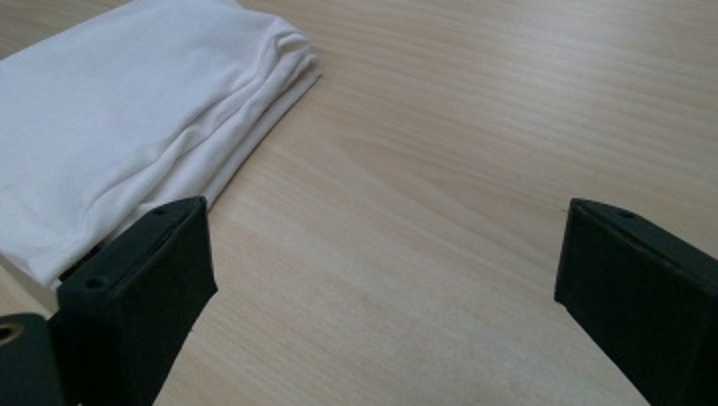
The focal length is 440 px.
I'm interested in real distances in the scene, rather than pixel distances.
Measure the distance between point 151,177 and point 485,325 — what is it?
0.151m

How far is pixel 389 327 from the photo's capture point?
16.6cm

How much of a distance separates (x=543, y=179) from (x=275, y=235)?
0.400ft

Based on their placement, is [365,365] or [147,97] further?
[147,97]

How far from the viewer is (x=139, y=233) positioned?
7.8cm

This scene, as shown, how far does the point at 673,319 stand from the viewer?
0.232 feet

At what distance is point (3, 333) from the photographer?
0.196ft

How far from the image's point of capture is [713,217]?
178 mm

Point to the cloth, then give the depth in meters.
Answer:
(109, 119), 0.213 meters

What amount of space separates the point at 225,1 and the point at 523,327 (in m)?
0.224

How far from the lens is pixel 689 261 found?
71 millimetres

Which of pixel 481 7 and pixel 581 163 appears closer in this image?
pixel 581 163

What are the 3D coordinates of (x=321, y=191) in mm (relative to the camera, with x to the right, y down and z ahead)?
(-18, -6, 205)

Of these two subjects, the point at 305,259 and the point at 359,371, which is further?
the point at 305,259

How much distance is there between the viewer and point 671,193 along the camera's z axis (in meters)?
0.185

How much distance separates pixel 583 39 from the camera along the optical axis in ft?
0.807

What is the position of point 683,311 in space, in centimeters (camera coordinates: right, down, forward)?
(5.0, 1.7, 6.9)

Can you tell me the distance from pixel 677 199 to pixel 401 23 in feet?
0.583
